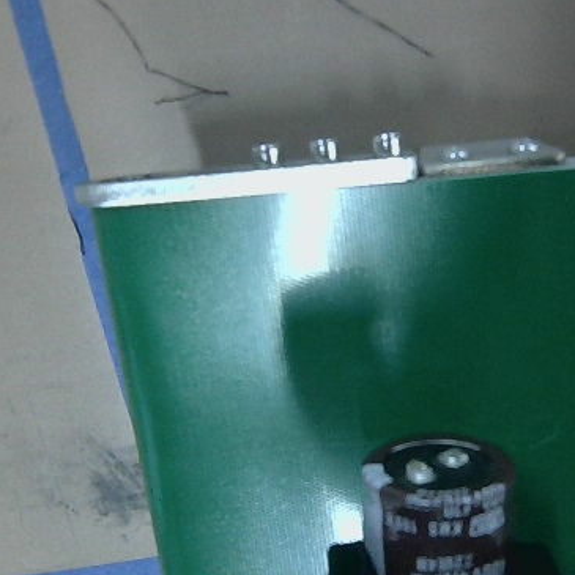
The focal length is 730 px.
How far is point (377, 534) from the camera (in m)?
0.145
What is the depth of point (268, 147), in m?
0.219
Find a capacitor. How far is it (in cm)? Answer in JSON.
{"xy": [437, 490], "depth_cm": 13.8}
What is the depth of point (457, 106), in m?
0.226
